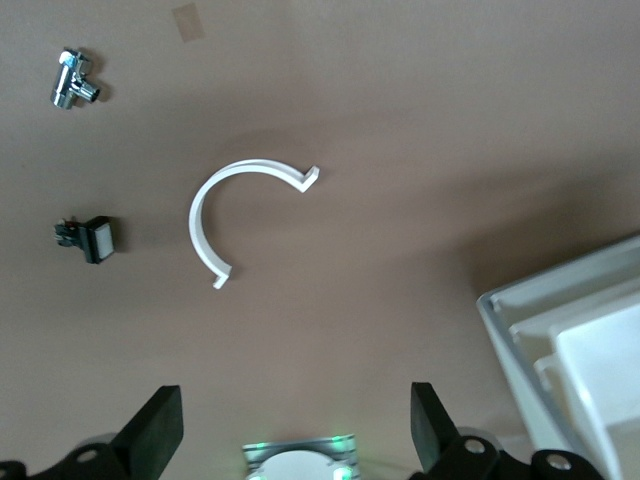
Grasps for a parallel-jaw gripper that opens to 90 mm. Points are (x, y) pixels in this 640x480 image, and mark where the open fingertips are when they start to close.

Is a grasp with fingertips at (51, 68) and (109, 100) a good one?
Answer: Yes

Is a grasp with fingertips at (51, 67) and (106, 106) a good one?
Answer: Yes

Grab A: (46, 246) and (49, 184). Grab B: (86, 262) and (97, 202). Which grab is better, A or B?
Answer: B

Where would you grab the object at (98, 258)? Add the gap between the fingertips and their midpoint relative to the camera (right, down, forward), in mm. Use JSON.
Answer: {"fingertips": [[86, 202], [93, 266]], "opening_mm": 87, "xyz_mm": [-282, -10, 466]}

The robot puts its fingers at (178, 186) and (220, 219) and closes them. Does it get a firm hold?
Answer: Yes

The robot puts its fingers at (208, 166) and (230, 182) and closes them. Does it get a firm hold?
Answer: Yes

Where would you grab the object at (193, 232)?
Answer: [[196, 177], [218, 193]]

